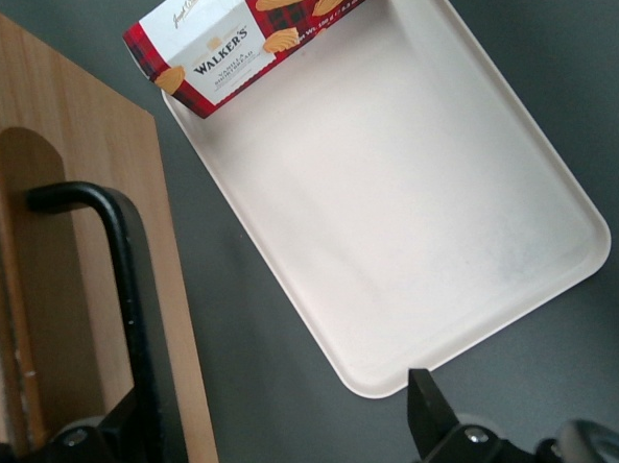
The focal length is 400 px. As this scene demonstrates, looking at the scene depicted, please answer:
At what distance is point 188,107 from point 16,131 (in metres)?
0.241

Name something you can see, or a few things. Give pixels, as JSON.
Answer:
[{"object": "black wire handle", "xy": [128, 290]}]

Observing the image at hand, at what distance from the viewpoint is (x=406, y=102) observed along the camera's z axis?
372 millimetres

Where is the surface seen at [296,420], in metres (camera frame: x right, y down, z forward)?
(-0.012, 0.183, 0.384)

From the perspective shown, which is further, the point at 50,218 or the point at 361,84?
the point at 361,84

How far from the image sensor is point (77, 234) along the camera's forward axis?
154mm

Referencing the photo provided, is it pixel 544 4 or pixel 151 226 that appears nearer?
pixel 151 226

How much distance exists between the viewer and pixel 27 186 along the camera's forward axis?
135 mm

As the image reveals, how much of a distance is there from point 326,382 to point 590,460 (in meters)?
0.314

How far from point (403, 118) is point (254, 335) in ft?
0.820

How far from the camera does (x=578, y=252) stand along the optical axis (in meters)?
0.348

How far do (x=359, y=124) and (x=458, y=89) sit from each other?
3.72 inches

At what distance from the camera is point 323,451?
38.0cm

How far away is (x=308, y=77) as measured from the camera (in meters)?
0.384

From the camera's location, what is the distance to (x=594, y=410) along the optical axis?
347 mm

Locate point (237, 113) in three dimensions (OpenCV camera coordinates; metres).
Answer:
(-0.070, -0.115, 0.393)

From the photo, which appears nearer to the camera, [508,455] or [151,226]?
[508,455]

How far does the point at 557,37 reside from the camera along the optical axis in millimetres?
355
